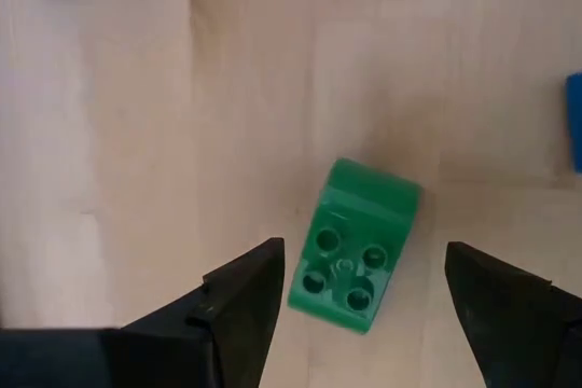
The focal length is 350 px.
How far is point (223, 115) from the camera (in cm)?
13.1
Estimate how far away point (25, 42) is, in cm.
13.6
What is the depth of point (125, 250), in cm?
15.0
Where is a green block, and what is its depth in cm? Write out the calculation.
Location: (363, 216)
Opposite edges: (327, 319), (380, 171)
Size in the image = sqrt((380 - 327)**2 + (319 - 171)**2) = 157 px
True size ~ 5.5 cm
Depth = focal length * true size / size in the image = 350 * 5.5 / 157 = 12.3 cm
